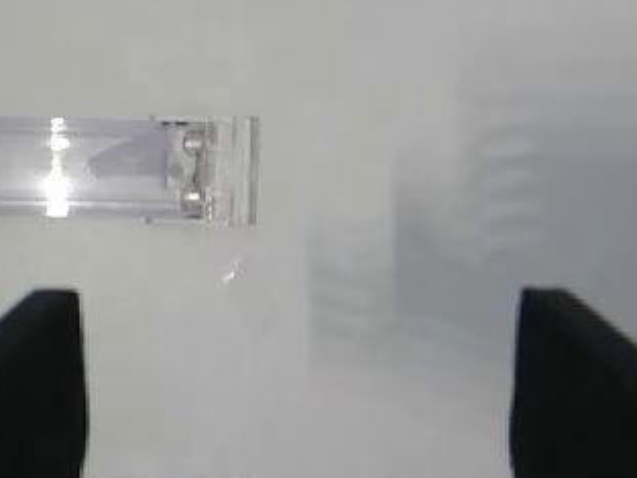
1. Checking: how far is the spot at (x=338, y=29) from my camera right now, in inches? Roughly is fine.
14 in
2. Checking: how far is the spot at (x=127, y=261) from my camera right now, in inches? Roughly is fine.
14 in
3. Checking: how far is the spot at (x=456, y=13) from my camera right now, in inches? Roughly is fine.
14 in
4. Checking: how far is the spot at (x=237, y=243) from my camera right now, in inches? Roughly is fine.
14 in
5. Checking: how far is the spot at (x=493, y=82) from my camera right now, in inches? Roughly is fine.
14 in
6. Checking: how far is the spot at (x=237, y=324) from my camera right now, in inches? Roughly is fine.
14 in
